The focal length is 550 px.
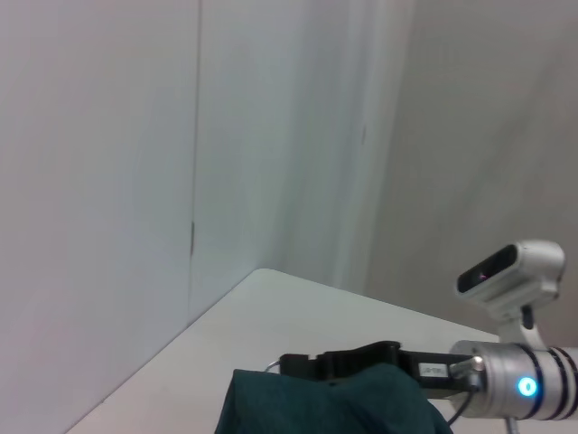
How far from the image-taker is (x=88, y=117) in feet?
1.482

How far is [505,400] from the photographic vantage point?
1.264 ft

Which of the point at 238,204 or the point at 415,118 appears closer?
the point at 238,204

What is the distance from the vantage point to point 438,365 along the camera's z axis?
1.266ft

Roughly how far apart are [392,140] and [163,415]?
1.231 meters

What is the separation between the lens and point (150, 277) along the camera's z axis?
1.967 ft

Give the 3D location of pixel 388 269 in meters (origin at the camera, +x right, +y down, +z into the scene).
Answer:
(0.337, 0.161, 1.760)

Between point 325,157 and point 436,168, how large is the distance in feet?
2.159

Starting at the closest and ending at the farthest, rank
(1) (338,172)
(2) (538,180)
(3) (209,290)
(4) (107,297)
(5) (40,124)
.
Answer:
1. (5) (40,124)
2. (4) (107,297)
3. (3) (209,290)
4. (1) (338,172)
5. (2) (538,180)

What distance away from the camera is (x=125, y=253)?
1.793ft

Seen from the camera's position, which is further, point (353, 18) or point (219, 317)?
point (353, 18)

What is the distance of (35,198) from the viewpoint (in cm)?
42.2

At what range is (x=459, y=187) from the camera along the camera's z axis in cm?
162.8

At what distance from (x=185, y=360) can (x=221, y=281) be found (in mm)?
145

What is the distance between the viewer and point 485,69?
1524 mm

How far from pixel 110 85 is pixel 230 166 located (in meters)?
0.261

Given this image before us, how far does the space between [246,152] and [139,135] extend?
0.790 feet

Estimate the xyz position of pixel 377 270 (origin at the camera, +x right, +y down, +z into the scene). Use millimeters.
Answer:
(304, 165, 1773)

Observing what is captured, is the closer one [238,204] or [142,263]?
[142,263]

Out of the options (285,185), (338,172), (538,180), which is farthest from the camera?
(538,180)

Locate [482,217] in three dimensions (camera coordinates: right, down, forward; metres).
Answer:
(0.589, -0.006, 1.637)

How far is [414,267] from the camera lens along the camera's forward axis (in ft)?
5.688

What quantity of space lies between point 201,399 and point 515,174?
4.187ft
